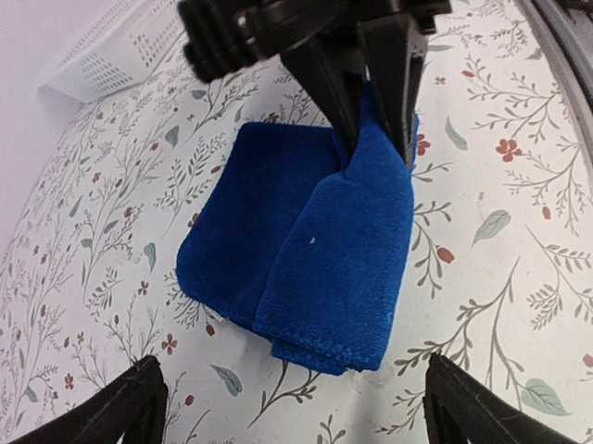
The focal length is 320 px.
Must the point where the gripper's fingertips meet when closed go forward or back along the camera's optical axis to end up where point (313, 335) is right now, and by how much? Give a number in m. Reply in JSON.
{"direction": "forward", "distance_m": 0.021}

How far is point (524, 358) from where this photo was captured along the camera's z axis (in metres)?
0.118

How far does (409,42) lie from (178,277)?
0.186 meters

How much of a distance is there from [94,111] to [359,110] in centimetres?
49.2

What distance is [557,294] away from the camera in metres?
0.124

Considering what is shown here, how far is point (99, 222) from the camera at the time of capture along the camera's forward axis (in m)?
0.288

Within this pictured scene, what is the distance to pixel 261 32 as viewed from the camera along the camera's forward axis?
6.1 cm

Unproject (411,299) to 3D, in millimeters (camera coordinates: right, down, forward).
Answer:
(62, 43, 155)

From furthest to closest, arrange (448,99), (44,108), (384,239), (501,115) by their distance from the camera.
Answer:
1. (44,108)
2. (448,99)
3. (501,115)
4. (384,239)

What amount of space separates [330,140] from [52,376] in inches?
13.30

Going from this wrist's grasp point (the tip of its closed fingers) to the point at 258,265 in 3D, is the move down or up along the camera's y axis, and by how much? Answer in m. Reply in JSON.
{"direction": "up", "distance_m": 0.023}

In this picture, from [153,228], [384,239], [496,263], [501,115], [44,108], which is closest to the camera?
[384,239]

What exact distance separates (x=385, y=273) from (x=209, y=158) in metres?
0.193

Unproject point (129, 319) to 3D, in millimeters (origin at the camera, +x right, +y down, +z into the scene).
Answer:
(-129, 80, 217)

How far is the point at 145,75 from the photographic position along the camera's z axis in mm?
396

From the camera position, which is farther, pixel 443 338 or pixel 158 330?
pixel 158 330

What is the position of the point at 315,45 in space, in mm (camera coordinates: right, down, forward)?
(10, -77, 127)

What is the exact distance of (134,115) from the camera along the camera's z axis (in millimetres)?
365

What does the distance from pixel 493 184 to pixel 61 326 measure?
38.5 cm

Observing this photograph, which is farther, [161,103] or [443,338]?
[161,103]

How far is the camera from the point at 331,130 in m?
0.215

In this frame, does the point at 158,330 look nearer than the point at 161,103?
Yes

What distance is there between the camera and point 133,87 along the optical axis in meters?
0.416

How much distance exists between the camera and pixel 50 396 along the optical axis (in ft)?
0.695

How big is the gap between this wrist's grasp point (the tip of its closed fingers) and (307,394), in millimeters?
72

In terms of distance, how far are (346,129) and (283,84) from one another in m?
0.152

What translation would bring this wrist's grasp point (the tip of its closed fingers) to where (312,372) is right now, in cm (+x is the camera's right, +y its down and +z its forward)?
(1.0, 3.2, 6.2)
